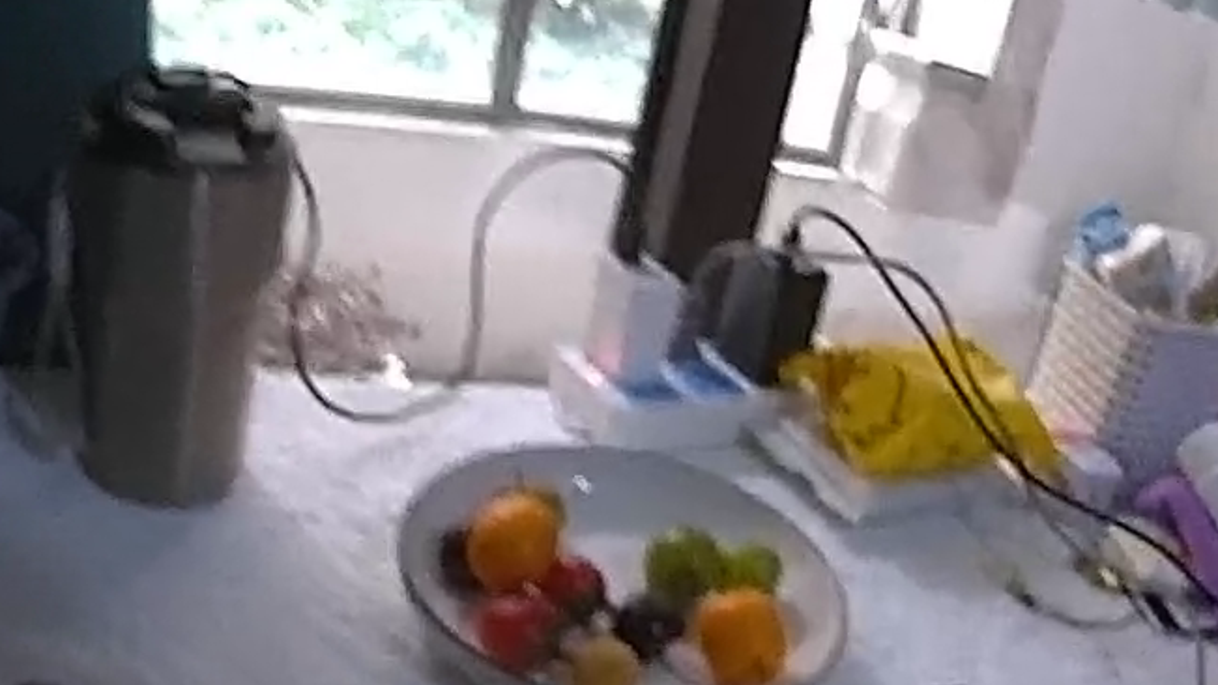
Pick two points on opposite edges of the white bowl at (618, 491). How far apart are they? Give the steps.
True span ≈ 17.5 cm
Edges: (405, 587), (846, 603)
Span in the image = √((846 - 405)² + (603 - 587)²) = 441 px
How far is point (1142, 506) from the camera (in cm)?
54.9
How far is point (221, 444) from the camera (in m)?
0.47
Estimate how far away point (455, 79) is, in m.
2.10
